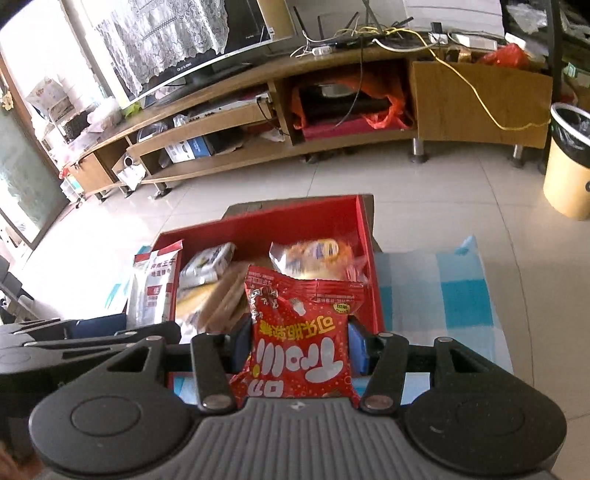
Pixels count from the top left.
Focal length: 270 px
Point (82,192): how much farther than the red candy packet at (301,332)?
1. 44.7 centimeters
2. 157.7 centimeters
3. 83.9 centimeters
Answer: 2
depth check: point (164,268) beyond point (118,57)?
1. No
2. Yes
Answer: 1
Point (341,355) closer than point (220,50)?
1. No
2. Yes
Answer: 2
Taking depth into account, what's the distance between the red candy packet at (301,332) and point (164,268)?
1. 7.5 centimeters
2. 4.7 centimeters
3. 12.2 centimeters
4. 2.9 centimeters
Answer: 3
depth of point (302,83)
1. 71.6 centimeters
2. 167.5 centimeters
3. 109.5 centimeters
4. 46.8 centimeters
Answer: 1
